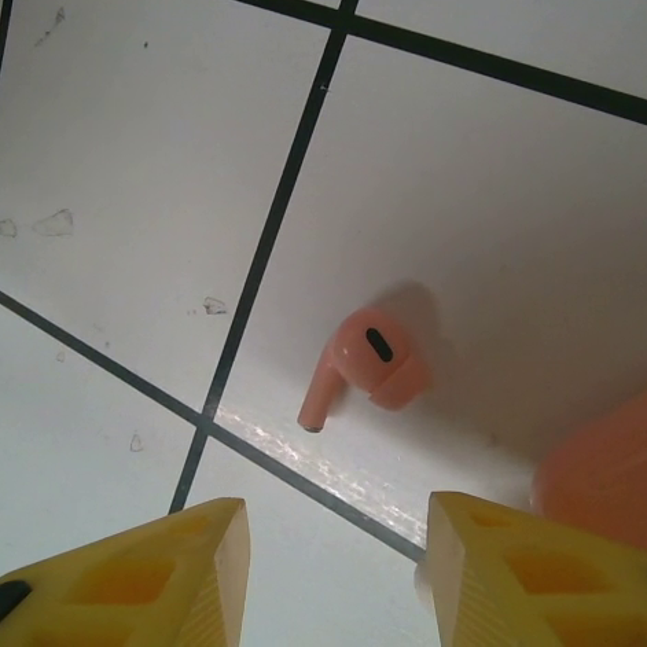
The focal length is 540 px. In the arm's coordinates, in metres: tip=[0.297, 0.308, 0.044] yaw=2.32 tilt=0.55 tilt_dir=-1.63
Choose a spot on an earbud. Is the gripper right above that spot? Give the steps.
Earbud: at (366, 366)
Spot straight below the gripper: (389, 465)
Error right in the picture ≈ 0.000 m
Error up in the picture ≈ 0.025 m
Picture right, in the arm's axes = (cos(yaw), sin(yaw)) = (cos(2.32), sin(2.32)) = (-0.681, 0.732)
Picture up, in the arm's axes = (-sin(yaw), cos(yaw)) = (-0.732, -0.681)
Move = error right · picture right + error up · picture up = 0.000 · (-0.681, 0.732) + 0.025 · (-0.732, -0.681) = (-0.018, -0.017) m
Goal = tip + move = (0.297, 0.308) + (-0.018, -0.017) = (0.279, 0.291) m
Distance to move = √((-0.018)² + (-0.017)²) = 0.025 m
Lined up (within 0.02 m)? 0.025 ≥ 0.02, so no
